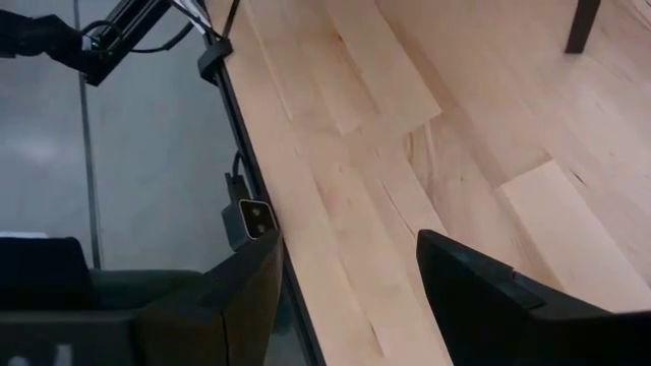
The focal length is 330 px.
> In three-dimensional space, how far apart are the surface at (312, 308) and the surface at (93, 222), in m?
2.24 metres
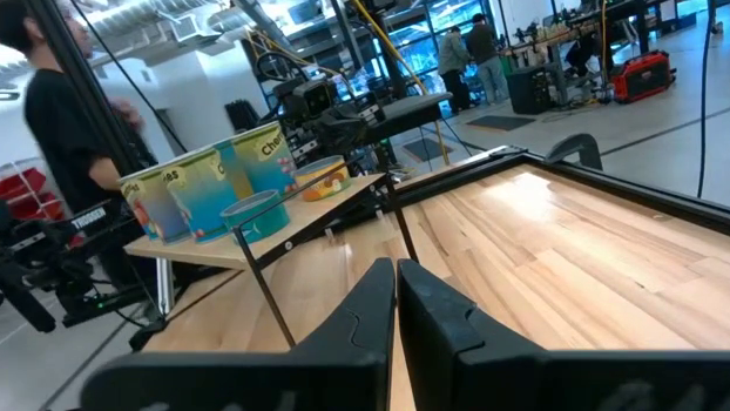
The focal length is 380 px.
> In three-dimensional space, how far apart are the surface at (418, 44) and the surface at (167, 196), in m?
5.61 metres
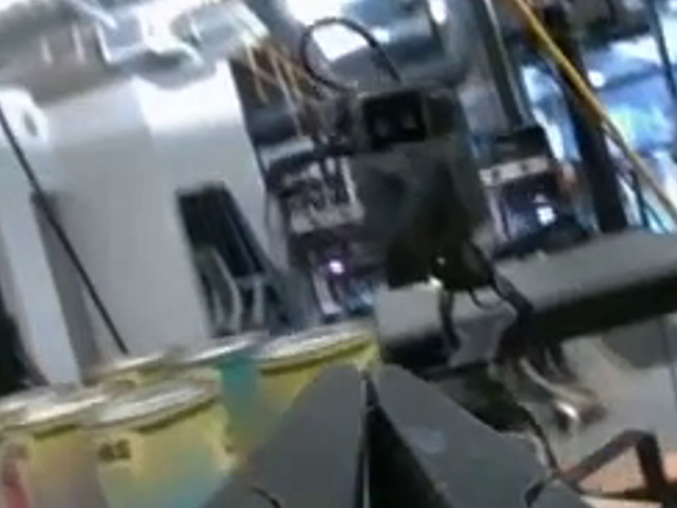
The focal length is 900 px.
> In three-dimensional space, how far apart are the surface at (459, 467) and the surface at (550, 312), in m?
1.00 metres
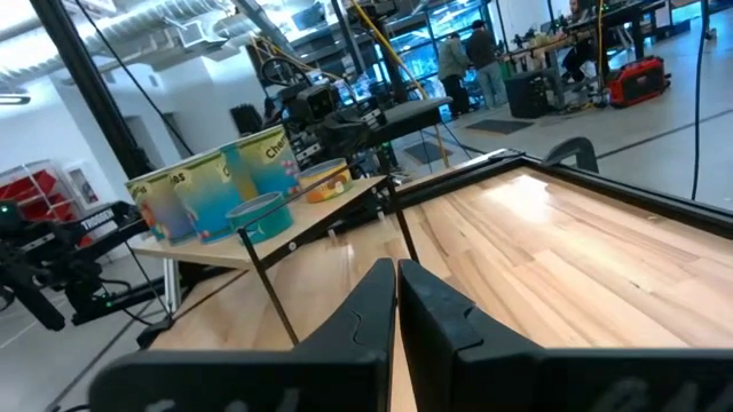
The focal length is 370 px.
> In three-dimensional space, how far apart are the surface at (227, 261) and the surface at (573, 58), in m?
5.28 metres
